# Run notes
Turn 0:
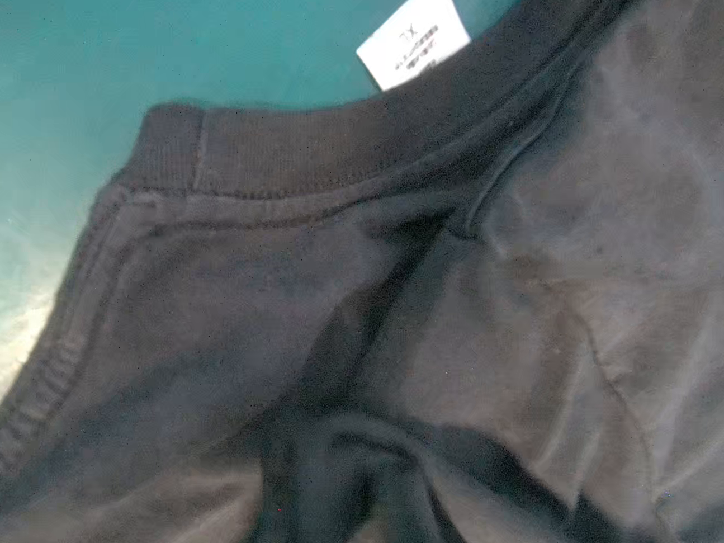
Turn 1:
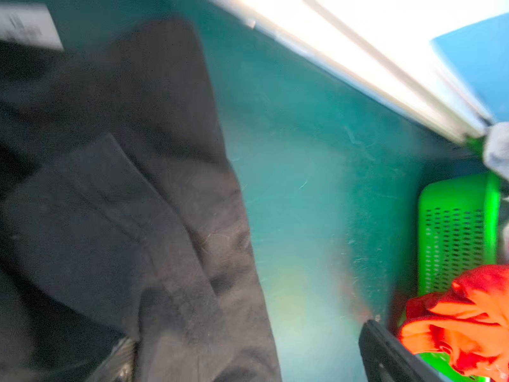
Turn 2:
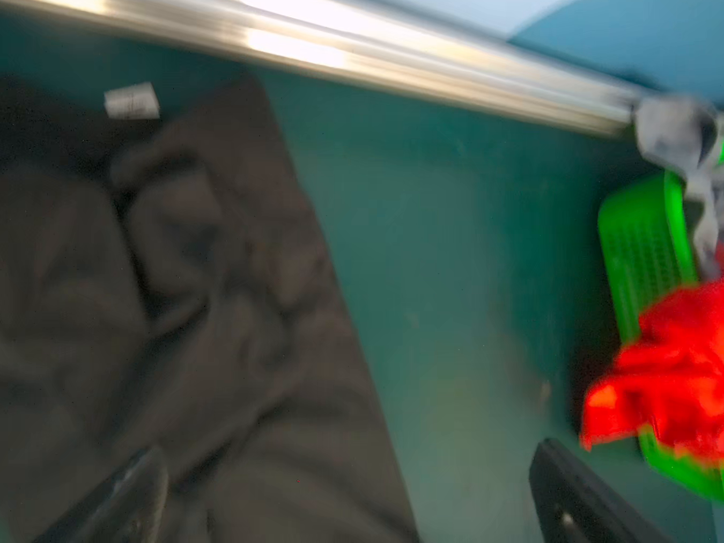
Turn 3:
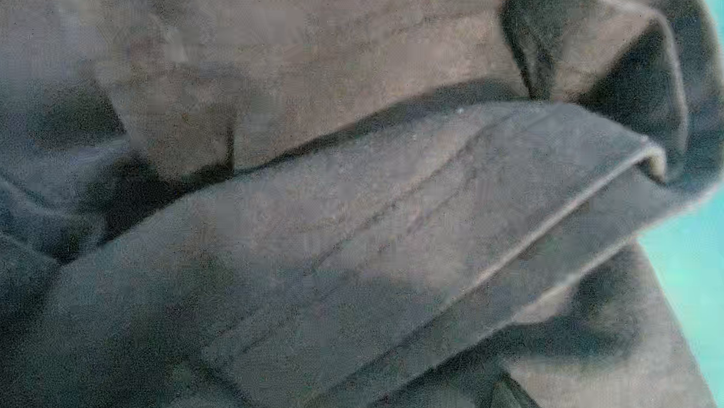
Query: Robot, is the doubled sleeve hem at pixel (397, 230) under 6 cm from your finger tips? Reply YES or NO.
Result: YES
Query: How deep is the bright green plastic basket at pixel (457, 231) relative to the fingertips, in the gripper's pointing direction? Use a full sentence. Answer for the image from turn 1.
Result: The axial distance from the jaws to the bright green plastic basket at pixel (457, 231) is 19.1 cm.
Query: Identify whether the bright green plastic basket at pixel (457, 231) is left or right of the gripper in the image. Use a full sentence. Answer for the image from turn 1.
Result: Relative to the gripper, the bright green plastic basket at pixel (457, 231) is on the right.
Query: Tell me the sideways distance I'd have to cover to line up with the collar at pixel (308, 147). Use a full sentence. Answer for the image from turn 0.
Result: The lateral move that lines the hand up with the collar at pixel (308, 147) is 0.5 cm to the left.
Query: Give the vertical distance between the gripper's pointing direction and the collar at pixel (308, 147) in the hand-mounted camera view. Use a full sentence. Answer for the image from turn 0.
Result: The gripper's vertical error to the collar at pixel (308, 147), expressed in its own frame, is 6.6 cm up.
